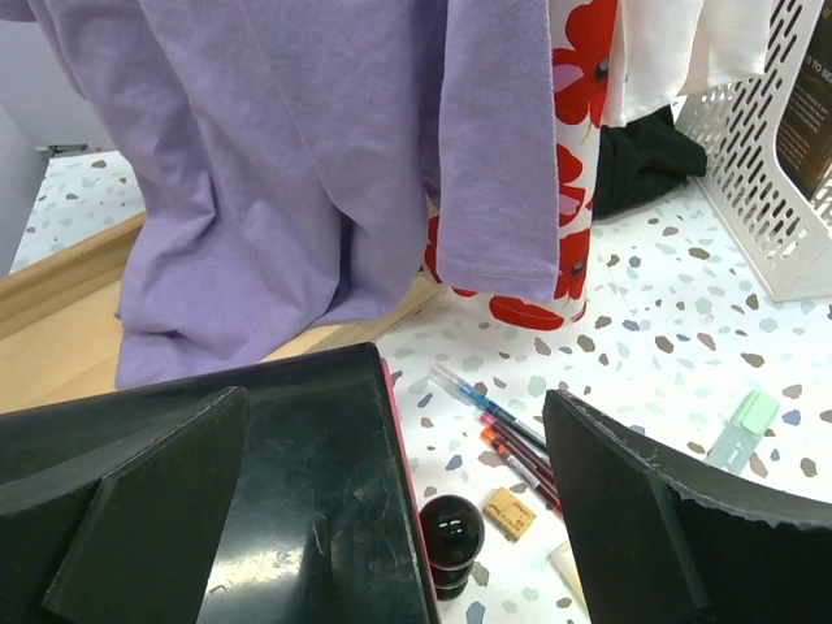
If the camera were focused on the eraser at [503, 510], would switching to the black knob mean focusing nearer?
yes
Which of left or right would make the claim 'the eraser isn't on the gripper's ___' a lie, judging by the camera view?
right
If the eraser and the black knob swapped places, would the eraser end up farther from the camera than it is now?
no
